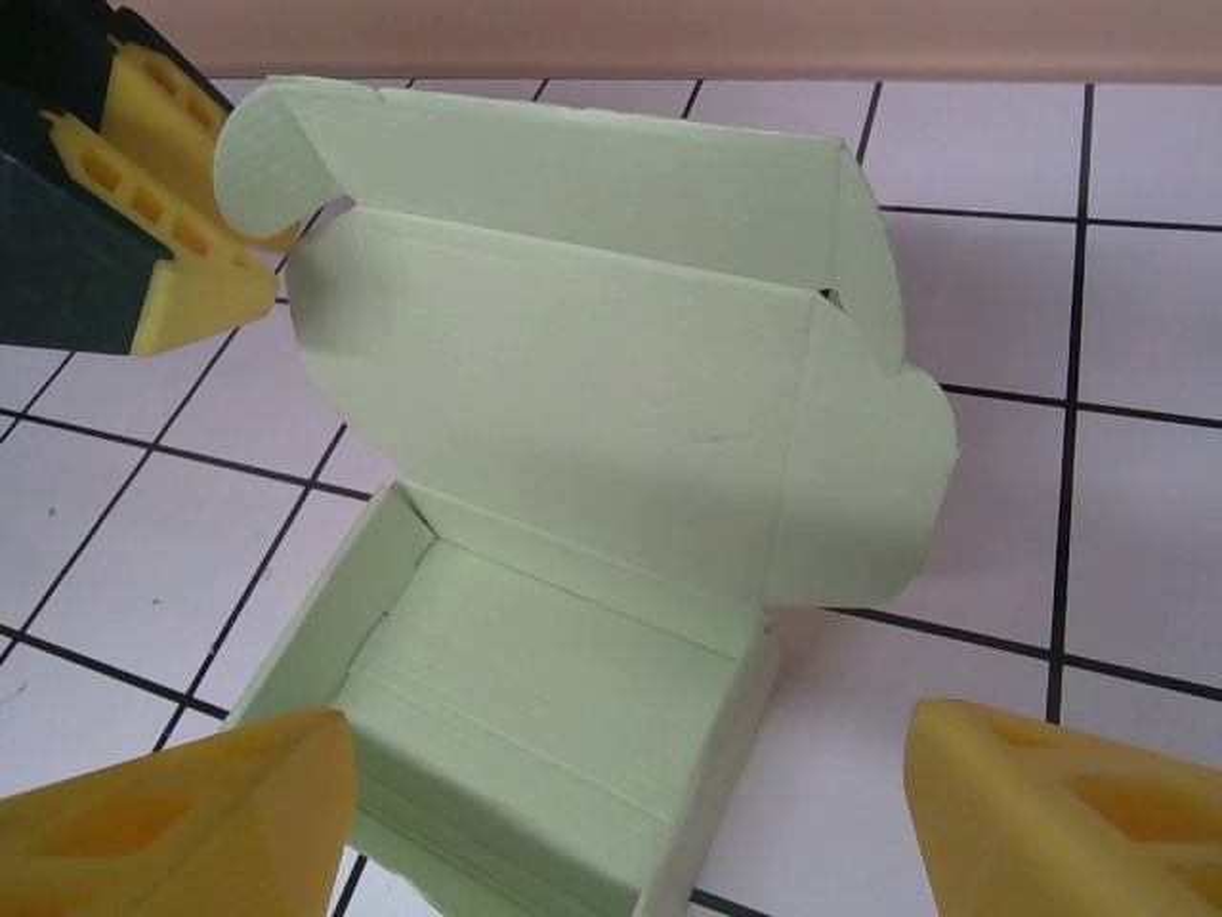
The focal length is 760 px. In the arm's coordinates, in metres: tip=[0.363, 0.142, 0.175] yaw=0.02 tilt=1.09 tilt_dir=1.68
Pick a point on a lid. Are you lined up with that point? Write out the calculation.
Lid: at (566, 310)
Going straight down, the gripper lands at: (729, 890)
Error right in the picture ≈ -0.021 m
Error up in the picture ≈ 0.122 m
Picture right, in the arm's axes = (cos(yaw), sin(yaw)) = (cos(0.02), sin(0.02)) = (1.000, 0.020)
Picture up, in the arm's axes = (-sin(yaw), cos(yaw)) = (-0.020, 1.000)
Move = error right * picture right + error up * picture up = -0.021 * (1.000, 0.020) + 0.122 * (-0.020, 1.000) = (-0.023, 0.122) m
Target = tip + move = (0.363, 0.142) + (-0.023, 0.122) = (0.340, 0.264) m
Length of the move = sqrt((-0.023)^2 + 0.122^2) = 0.124 m
Lined up (within 0.02 m)? 0.124 >= 0.02, so no
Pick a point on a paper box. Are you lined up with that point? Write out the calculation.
Paper box: at (613, 333)
Going straight down, the gripper lands at: (729, 890)
Error right in the picture ≈ -0.009 m
Error up in the picture ≈ 0.115 m
Picture right, in the arm's axes = (cos(yaw), sin(yaw)) = (cos(0.02), sin(0.02)) = (1.000, 0.020)
Picture up, in the arm's axes = (-sin(yaw), cos(yaw)) = (-0.020, 1.000)
Move = error right * picture right + error up * picture up = -0.009 * (1.000, 0.020) + 0.115 * (-0.020, 1.000) = (-0.011, 0.115) m
Target = tip + move = (0.363, 0.142) + (-0.011, 0.115) = (0.352, 0.257) m
Length of the move = sqrt((-0.011)^2 + 0.115^2) = 0.116 m
Lined up (within 0.02 m)? 0.116 >= 0.02, so no
